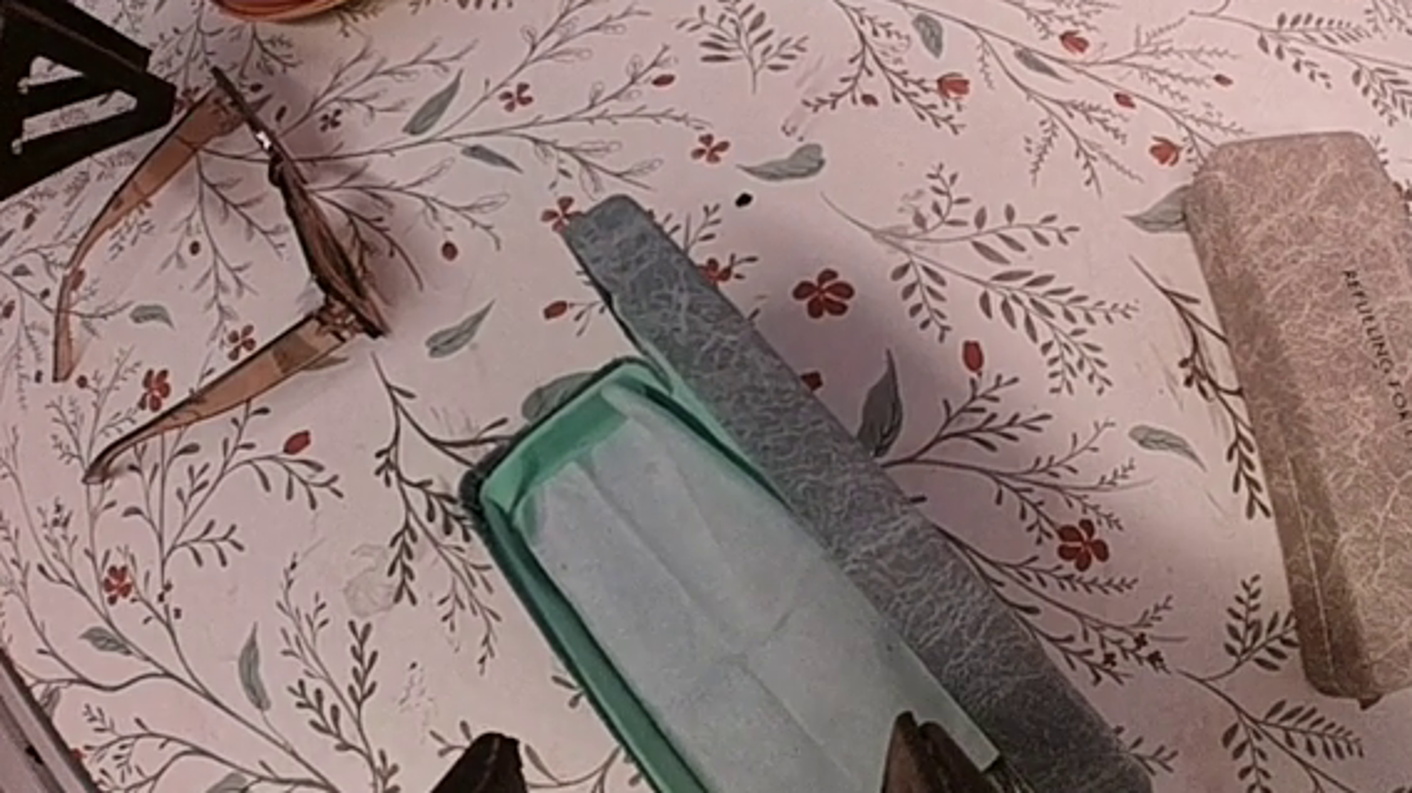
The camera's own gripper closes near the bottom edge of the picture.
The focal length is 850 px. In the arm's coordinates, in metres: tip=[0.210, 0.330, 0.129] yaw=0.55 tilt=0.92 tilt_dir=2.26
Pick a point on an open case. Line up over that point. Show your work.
Open case: at (891, 540)
Where the gripper would land: (788, 746)
Error right in the picture ≈ 0.025 m
Error up in the picture ≈ 0.035 m
Picture right, in the arm's axes = (cos(yaw), sin(yaw)) = (cos(0.55), sin(0.55)) = (0.853, 0.523)
Picture up, in the arm's axes = (-sin(yaw), cos(yaw)) = (-0.523, 0.853)
Move = error right × picture right + error up × picture up = 0.025 × (0.853, 0.523) + 0.035 × (-0.523, 0.853) = (0.003, 0.043) m
Target = tip + move = (0.210, 0.330) + (0.003, 0.043) = (0.213, 0.373) m
Length of the move = √(0.003² + 0.043²) = 0.043 m
Already lined up (within 0.02 m)? 0.043 ≥ 0.02, so no
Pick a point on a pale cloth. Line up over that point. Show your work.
Pale cloth: at (717, 642)
Where the gripper would land: (788, 746)
Error right in the picture ≈ -0.018 m
Error up in the picture ≈ 0.028 m
Picture right, in the arm's axes = (cos(yaw), sin(yaw)) = (cos(0.55), sin(0.55)) = (0.853, 0.523)
Picture up, in the arm's axes = (-sin(yaw), cos(yaw)) = (-0.523, 0.853)
Move = error right × picture right + error up × picture up = -0.018 × (0.853, 0.523) + 0.028 × (-0.523, 0.853) = (-0.030, 0.014) m
Target = tip + move = (0.210, 0.330) + (-0.030, 0.014) = (0.180, 0.344) m
Length of the move = √((-0.030)² + 0.014²) = 0.033 m
Already lined up (within 0.02 m)? 0.033 ≥ 0.02, so no
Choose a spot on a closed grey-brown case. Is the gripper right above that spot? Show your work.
Closed grey-brown case: at (1338, 391)
Where the gripper would land: (788, 746)
Error right in the picture ≈ 0.152 m
Error up in the picture ≈ 0.068 m
Picture right, in the arm's axes = (cos(yaw), sin(yaw)) = (cos(0.55), sin(0.55)) = (0.853, 0.523)
Picture up, in the arm's axes = (-sin(yaw), cos(yaw)) = (-0.523, 0.853)
Move = error right × picture right + error up × picture up = 0.152 × (0.853, 0.523) + 0.068 × (-0.523, 0.853) = (0.094, 0.138) m
Target = tip + move = (0.210, 0.330) + (0.094, 0.138) = (0.304, 0.468) m
Length of the move = √(0.094² + 0.138²) = 0.167 m
Lined up (within 0.02 m)? 0.167 ≥ 0.02, so no
